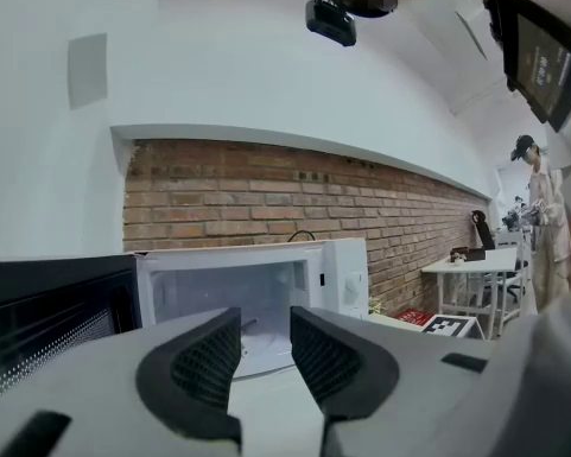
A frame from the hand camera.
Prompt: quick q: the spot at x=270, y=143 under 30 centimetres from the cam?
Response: no

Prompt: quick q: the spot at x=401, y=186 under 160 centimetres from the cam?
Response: yes

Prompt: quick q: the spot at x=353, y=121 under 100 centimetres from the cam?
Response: yes

